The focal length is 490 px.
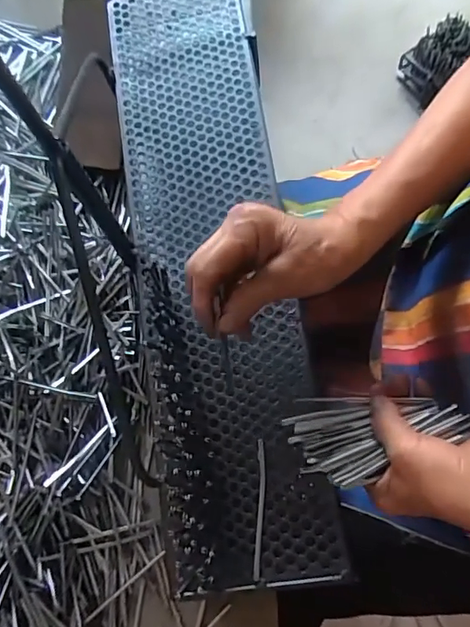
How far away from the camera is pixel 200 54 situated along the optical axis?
52.4 cm

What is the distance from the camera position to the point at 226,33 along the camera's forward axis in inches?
20.79

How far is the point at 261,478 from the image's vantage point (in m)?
0.390

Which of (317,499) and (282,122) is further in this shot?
(282,122)

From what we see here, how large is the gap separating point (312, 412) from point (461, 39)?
3.362ft

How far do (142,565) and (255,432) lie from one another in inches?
7.28

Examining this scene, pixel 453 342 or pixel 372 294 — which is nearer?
pixel 453 342

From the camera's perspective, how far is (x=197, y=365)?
42.1 cm

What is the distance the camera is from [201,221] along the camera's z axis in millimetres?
466

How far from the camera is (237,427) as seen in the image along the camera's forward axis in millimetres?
404

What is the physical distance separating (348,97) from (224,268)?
107.4 centimetres

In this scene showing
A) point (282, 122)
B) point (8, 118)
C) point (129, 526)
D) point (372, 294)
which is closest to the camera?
point (129, 526)

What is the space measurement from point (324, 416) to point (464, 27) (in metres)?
1.044

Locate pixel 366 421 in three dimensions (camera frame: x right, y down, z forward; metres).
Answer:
(0.102, 0.085, 0.378)

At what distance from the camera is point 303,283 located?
1.060 feet

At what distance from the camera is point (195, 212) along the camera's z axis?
470mm

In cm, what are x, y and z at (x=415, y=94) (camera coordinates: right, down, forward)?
(41.1, -49.8, 116.4)

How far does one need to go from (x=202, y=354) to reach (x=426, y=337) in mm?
191

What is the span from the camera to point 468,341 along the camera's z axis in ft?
1.151

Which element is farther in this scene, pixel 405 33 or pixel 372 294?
pixel 405 33

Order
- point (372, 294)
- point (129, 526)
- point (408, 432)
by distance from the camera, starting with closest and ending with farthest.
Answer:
point (408, 432)
point (129, 526)
point (372, 294)

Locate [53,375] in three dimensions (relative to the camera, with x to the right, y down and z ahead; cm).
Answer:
(-18.3, 6.3, 47.9)

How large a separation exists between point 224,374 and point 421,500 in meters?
0.179
